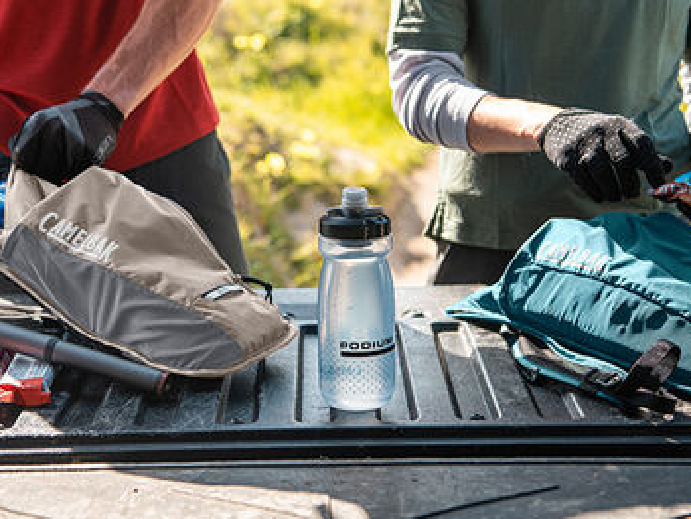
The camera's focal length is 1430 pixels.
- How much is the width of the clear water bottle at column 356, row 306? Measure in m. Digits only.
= 0.07
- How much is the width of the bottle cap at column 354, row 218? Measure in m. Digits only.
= 0.06
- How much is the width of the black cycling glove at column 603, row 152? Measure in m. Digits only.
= 0.09
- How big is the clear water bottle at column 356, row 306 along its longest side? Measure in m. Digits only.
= 0.20
